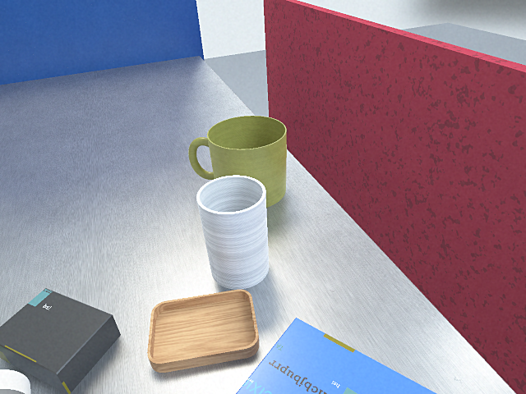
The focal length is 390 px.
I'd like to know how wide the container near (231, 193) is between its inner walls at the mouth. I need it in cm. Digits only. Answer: 5
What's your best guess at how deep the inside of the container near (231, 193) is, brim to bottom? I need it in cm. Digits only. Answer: 8
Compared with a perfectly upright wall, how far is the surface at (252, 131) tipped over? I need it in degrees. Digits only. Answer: 1
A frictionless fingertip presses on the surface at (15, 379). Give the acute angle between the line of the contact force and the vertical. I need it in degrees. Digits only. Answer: 59
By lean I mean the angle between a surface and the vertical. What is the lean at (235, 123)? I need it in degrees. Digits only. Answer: 0
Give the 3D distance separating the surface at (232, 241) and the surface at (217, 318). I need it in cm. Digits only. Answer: 7
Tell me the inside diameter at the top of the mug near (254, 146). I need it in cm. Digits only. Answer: 9
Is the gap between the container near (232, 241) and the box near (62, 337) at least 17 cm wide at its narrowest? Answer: Nope
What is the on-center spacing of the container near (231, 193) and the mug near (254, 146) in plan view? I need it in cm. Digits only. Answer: 13
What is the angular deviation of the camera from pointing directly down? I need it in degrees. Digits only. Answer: 56
